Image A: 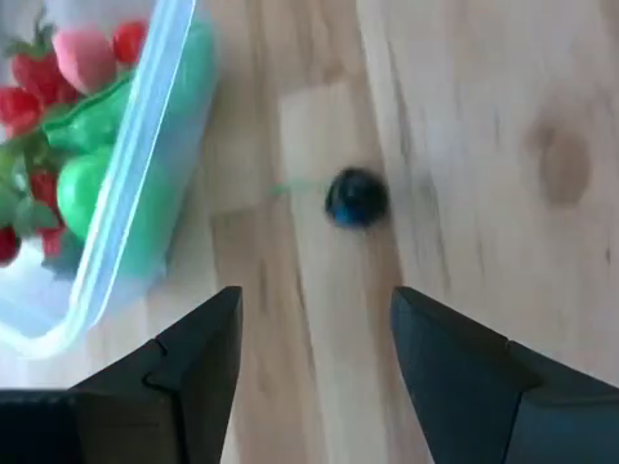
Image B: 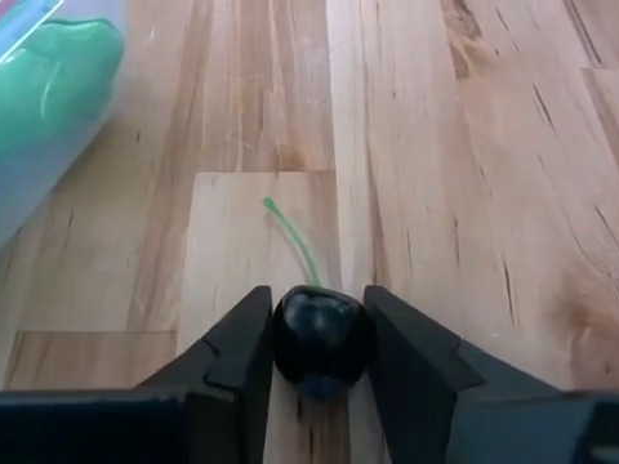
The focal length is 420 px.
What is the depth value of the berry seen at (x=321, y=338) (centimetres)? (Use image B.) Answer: The photo places the berry seen at (x=321, y=338) at a depth of 9.0 centimetres.
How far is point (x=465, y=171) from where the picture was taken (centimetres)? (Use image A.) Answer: Point (x=465, y=171) appears at a camera distance of 16.8 centimetres.
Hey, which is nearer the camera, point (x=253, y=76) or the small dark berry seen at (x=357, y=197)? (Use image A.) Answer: Of point (x=253, y=76) and the small dark berry seen at (x=357, y=197), the shallower in depth is the small dark berry seen at (x=357, y=197).
